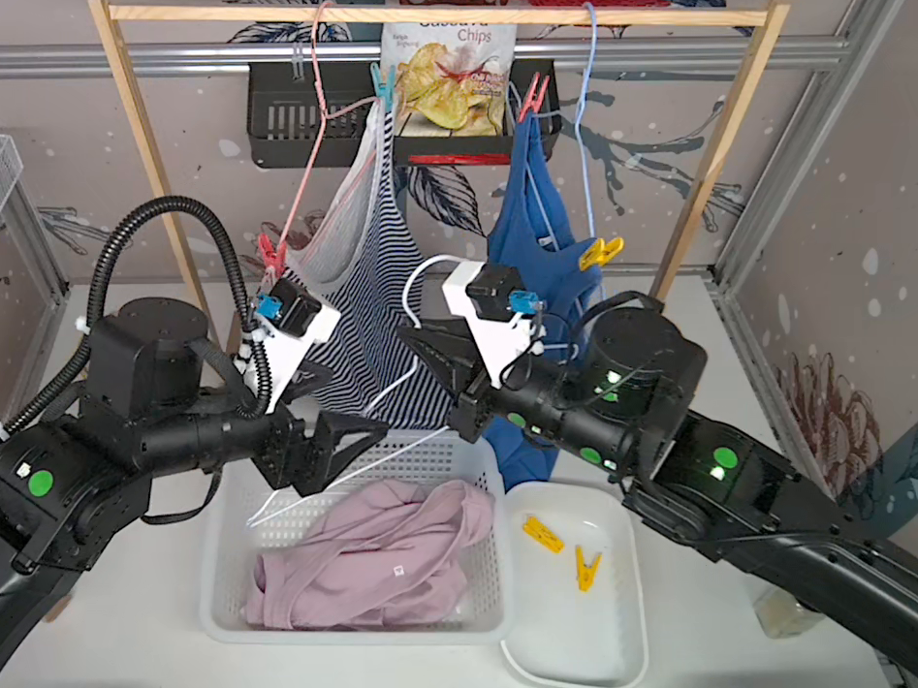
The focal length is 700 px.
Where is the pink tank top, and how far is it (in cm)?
(395, 548), 86.1 cm
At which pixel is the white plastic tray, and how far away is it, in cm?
(570, 550), 91.8 cm
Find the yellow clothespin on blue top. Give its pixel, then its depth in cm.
(600, 256), 64.2 cm
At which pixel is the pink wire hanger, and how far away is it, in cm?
(321, 123), 69.7 cm
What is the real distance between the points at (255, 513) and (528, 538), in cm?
46.0
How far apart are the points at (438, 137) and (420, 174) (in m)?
0.271
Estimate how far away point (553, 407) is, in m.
0.509
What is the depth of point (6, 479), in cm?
41.9
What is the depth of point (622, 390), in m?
0.439
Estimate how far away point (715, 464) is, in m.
0.466
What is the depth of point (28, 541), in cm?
40.0
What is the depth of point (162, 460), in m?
0.478
